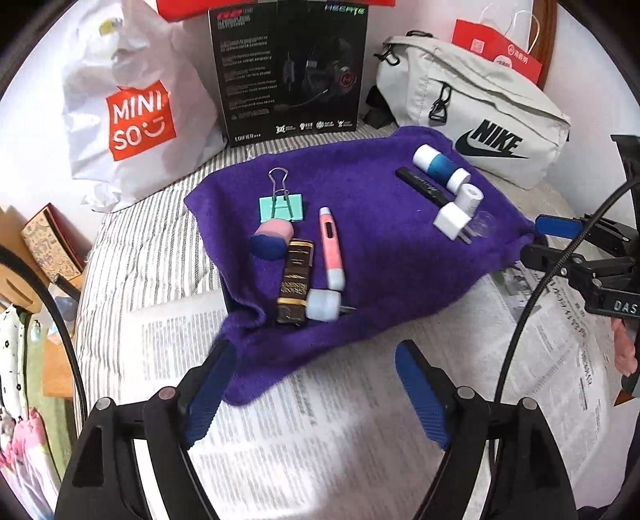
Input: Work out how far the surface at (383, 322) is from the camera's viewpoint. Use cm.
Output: 17.1 cm.
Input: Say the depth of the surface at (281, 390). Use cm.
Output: 16.4 cm.
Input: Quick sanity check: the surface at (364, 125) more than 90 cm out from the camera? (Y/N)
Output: N.
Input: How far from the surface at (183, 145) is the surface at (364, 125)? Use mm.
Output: 307 mm.
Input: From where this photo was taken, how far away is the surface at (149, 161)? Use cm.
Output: 22.6 cm.
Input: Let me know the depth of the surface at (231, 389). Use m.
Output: 0.146 m.
